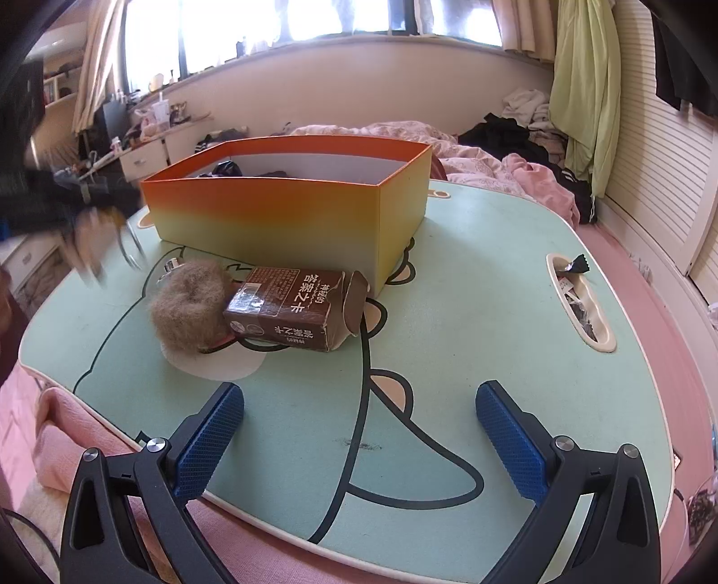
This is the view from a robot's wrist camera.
* **the surface at 281,236 distance to camera:** 17.2 cm
* **camera range to the surface at 433,323:** 15.6 cm
* **depth of the surface at 552,291:** 17.7 cm
* **front-most of the surface at 126,332, the surface at 151,247:** The surface at 126,332
* **estimated 3D distance, the surface at 145,289 to the surface at 281,236:** 14.8 cm
